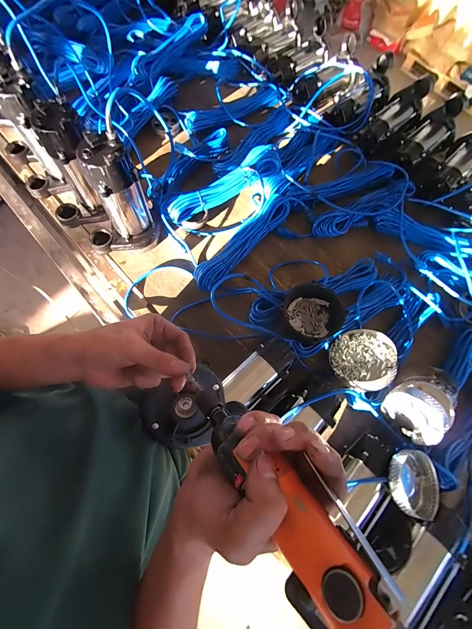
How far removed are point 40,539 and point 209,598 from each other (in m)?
1.45

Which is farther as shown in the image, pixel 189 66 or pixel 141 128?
pixel 189 66

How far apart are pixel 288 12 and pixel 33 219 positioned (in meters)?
1.18

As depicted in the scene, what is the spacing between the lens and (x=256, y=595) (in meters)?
1.18

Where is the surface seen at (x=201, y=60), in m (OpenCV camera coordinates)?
(-0.131, -0.957, 1.012)

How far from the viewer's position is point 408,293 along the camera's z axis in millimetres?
680

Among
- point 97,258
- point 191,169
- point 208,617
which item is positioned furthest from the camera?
point 208,617

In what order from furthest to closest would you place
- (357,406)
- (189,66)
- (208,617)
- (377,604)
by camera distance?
(208,617) → (189,66) → (357,406) → (377,604)

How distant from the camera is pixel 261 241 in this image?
29.53 inches

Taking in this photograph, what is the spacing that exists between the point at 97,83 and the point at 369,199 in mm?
978

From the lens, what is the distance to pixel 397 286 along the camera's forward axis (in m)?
0.68

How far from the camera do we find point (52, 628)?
0.18 meters

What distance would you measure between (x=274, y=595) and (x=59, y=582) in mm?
1435

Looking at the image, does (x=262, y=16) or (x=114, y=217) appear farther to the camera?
(x=262, y=16)

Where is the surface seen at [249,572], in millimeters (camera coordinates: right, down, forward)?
(61, 1168, 1218)

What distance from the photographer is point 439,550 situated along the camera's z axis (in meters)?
0.46

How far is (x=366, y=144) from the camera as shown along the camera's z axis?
0.89 metres

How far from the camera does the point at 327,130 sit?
0.87 metres

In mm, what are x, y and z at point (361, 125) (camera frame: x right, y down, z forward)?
(411, -622, 882)

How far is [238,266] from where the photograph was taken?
0.71 m

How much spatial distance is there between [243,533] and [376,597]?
69 millimetres

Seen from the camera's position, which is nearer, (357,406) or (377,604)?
(377,604)

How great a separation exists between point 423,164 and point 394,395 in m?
0.93
